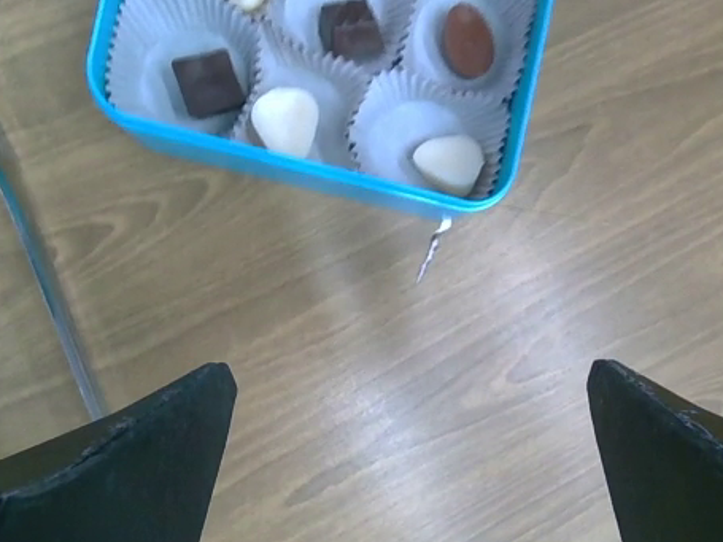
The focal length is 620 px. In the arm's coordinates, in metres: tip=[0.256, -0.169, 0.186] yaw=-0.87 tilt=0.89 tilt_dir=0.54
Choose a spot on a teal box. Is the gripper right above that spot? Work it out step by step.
Teal box: at (207, 148)
Where the gripper would land: (343, 329)
Error right in the picture ≈ -0.060 m
Error up in the picture ≈ 0.079 m
Picture right, in the arm's axes = (cos(yaw), sin(yaw)) = (cos(-0.87), sin(-0.87)) = (0.645, -0.764)
Picture up, in the arm's axes = (-sin(yaw), cos(yaw)) = (0.764, 0.645)
Move = error right * picture right + error up * picture up = -0.060 * (0.645, -0.764) + 0.079 * (0.764, 0.645) = (0.022, 0.097) m
Target = tip + move = (0.256, -0.169) + (0.022, 0.097) = (0.278, -0.072) m
Length of the move = sqrt(0.022^2 + 0.097^2) = 0.099 m
Lined up (within 0.02 m)? 0.099 >= 0.02, so no
